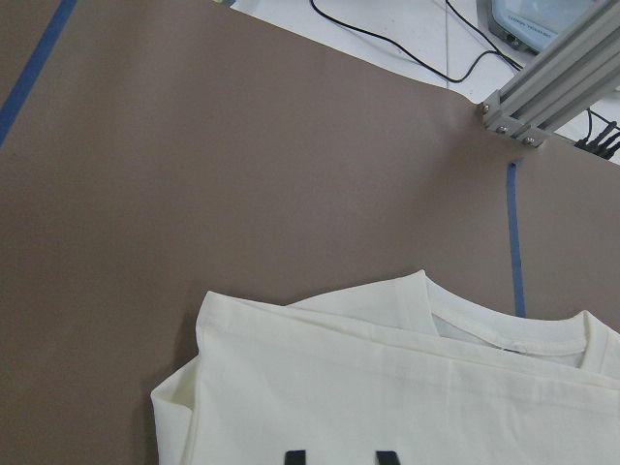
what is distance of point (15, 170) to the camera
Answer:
About 272 millimeters
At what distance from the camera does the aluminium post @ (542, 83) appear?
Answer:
About 383 millimeters
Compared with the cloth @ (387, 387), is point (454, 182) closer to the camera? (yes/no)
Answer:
No
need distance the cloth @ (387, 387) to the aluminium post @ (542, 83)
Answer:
About 285 millimeters
